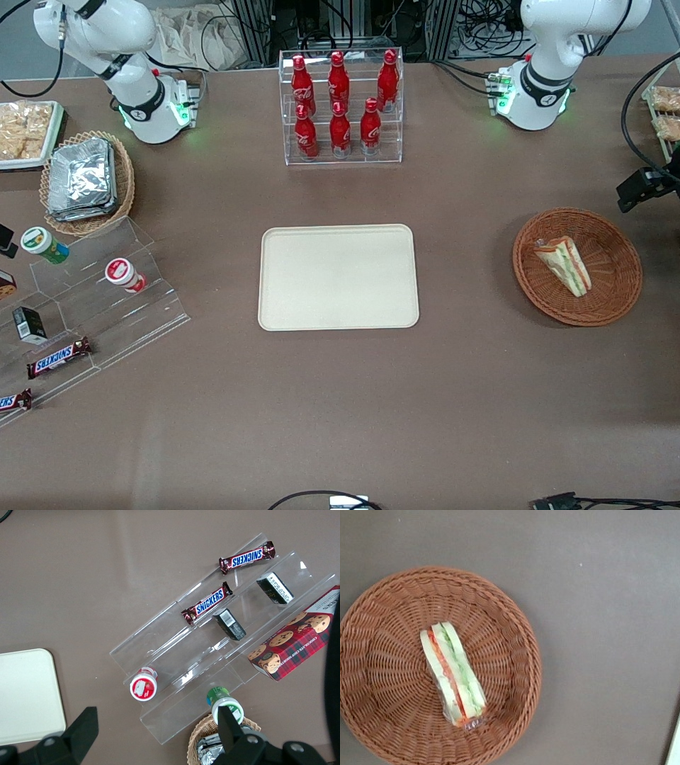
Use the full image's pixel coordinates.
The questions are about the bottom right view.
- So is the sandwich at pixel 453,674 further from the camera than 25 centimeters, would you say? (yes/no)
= Yes
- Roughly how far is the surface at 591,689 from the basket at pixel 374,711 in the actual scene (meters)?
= 0.330
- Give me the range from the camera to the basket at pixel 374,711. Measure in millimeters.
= 550
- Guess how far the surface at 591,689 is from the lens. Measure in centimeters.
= 58.0
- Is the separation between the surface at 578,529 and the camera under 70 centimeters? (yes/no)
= Yes
